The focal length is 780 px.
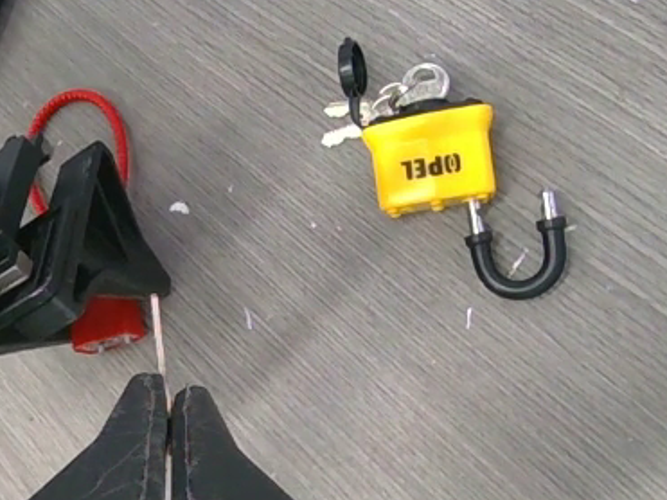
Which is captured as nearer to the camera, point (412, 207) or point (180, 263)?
point (412, 207)

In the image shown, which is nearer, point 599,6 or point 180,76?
point 599,6

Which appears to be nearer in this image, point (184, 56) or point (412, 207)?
point (412, 207)

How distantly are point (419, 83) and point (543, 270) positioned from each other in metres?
0.089

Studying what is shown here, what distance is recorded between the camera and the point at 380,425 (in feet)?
1.079

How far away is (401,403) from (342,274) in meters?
0.061

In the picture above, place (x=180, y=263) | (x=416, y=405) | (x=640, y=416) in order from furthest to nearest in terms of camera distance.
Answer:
1. (x=180, y=263)
2. (x=416, y=405)
3. (x=640, y=416)

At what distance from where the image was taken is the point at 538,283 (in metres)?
0.312

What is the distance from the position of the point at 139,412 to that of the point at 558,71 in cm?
26.4

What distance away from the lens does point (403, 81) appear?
1.094 ft

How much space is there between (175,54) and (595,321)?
22.7cm

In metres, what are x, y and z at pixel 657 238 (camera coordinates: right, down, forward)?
(0.117, -0.003, 0.314)

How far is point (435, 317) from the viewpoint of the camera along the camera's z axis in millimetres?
331

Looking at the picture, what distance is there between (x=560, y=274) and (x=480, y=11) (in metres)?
0.117

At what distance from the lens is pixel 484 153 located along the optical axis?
31.3 centimetres

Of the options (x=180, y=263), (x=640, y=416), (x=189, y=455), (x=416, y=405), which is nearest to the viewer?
(x=189, y=455)

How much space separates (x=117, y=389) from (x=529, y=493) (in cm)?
18.9

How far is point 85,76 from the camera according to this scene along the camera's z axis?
40.0 cm

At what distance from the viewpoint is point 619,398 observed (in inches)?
12.11

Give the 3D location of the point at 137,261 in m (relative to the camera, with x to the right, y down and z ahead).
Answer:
(-0.087, 0.005, 0.335)

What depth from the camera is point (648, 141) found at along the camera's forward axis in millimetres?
321

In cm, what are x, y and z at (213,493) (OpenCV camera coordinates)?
(-1.4, 2.8, 8.7)

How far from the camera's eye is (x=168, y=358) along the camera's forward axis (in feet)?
1.181
